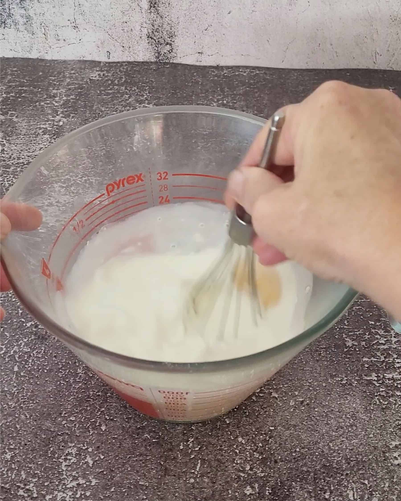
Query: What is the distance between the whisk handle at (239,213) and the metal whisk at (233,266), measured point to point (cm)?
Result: My estimate is 8.0 centimetres.
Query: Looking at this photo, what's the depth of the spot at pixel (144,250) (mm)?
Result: I'd say 583 millimetres.
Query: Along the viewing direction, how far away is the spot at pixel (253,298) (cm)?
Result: 52.9 centimetres or so.
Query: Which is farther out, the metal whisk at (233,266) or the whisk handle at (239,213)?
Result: The metal whisk is deeper.
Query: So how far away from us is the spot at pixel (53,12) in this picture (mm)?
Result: Roughly 708 millimetres.
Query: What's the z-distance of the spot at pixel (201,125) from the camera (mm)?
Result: Its depth is about 559 millimetres.
